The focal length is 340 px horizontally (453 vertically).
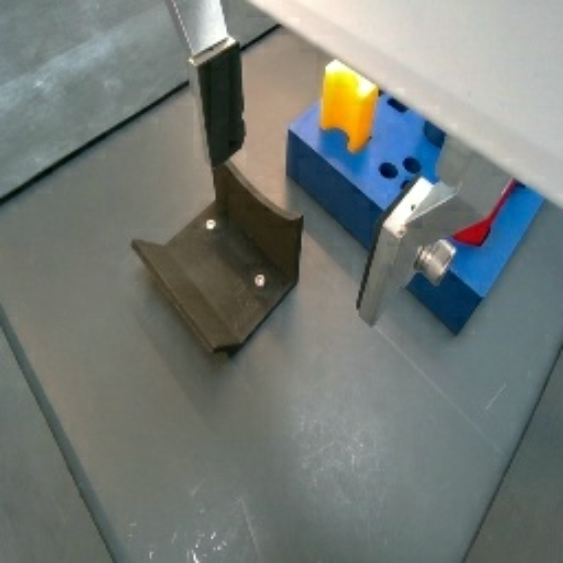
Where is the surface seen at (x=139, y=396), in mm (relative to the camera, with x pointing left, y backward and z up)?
(117, -294, -75)

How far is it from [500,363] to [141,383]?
0.32 meters

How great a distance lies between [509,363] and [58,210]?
479mm

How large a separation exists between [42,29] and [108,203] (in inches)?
6.95

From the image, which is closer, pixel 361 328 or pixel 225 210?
pixel 361 328

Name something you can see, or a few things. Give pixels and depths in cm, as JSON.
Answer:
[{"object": "black fixture", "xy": [223, 276], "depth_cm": 33.9}]

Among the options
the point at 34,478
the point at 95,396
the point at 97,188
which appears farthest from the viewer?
the point at 97,188

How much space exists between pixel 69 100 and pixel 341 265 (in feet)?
1.18

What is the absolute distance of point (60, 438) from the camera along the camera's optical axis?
0.28 metres

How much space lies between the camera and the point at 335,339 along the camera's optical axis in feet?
1.04

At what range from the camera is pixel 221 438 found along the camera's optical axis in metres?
0.28

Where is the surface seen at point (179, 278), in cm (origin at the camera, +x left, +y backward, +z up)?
(9.1, -32.4, 0.2)

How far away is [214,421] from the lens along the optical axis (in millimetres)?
286

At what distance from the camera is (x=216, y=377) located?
0.30m

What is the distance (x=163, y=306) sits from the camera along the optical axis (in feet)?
1.09

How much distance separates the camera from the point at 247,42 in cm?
52.8

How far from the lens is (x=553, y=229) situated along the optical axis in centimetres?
37.6

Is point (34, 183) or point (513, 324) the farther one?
point (34, 183)
